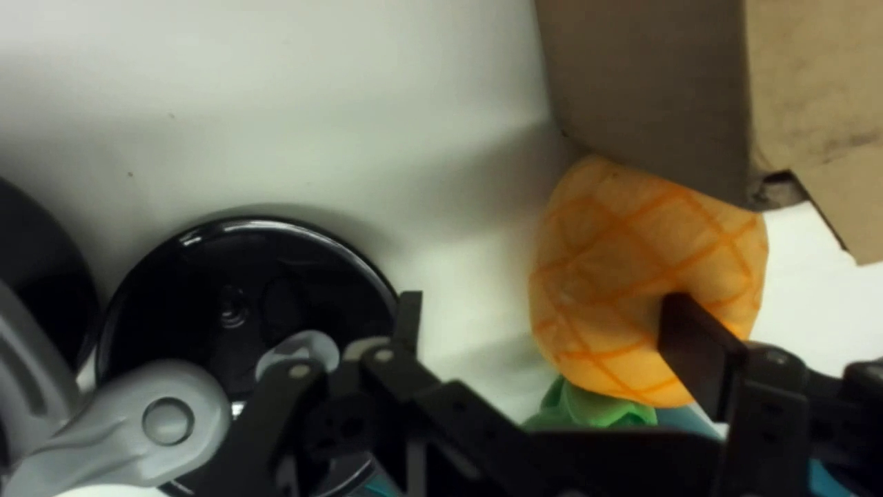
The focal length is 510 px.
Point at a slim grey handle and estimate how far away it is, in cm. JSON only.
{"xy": [116, 435], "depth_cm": 18.1}
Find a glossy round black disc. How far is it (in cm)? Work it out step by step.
Pixel: (200, 297)
Opposite edges: (237, 403), (261, 217)
Size in pixels = sqrt((261 - 237)^2 + (403 - 217)^2) = 188 px
Physical size ≈ 7.1 cm
Depth = focal length * physical size / size in pixels = 510 * 7.1 / 188 = 19.3 cm
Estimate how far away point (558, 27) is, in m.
0.164
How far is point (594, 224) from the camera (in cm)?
15.5
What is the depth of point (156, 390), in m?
0.180
